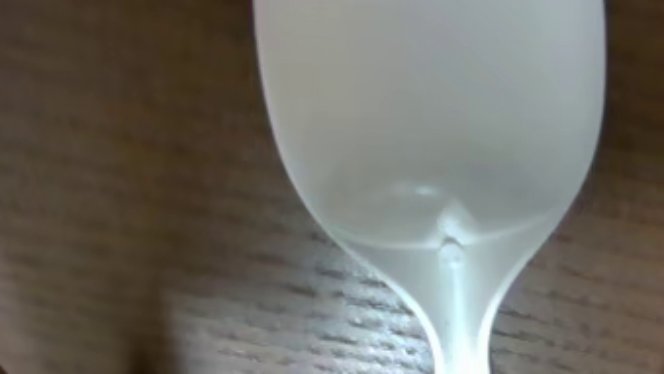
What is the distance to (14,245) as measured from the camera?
8.6 centimetres

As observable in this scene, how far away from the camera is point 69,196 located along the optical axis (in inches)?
3.23

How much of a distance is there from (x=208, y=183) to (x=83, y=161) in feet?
0.048

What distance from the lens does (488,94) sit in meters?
0.072

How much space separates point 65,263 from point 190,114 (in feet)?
0.091

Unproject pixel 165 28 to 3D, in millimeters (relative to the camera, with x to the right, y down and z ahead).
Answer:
(-18, -17, 72)

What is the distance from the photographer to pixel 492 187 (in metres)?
0.078

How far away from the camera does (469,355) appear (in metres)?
0.089

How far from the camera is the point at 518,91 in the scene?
0.071 metres

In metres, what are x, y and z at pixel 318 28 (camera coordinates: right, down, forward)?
(-0.001, -0.017, 0.069)

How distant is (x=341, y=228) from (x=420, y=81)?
2.2 centimetres

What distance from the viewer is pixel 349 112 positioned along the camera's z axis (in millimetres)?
74

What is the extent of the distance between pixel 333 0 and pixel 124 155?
32mm

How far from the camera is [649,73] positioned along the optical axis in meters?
0.070

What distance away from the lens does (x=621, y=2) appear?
0.220ft

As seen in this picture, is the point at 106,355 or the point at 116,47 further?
the point at 106,355

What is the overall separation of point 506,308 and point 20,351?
0.224 ft

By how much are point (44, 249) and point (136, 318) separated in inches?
0.58

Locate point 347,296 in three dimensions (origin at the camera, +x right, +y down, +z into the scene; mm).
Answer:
(2, 15, 87)
